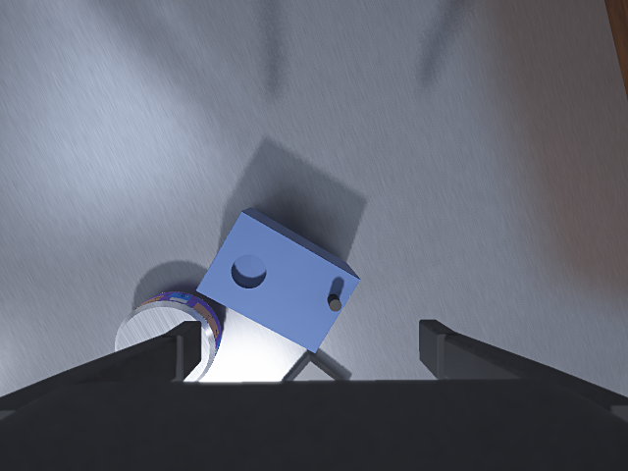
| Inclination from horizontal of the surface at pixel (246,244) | 0° |
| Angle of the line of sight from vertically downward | 9° |
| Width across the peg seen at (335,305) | 0.009 m |
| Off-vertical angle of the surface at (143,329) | 90° |
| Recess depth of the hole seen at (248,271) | 0.007 m |
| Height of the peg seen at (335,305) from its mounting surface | 0.014 m |
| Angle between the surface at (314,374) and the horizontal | 0° |
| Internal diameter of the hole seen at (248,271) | 0.027 m |
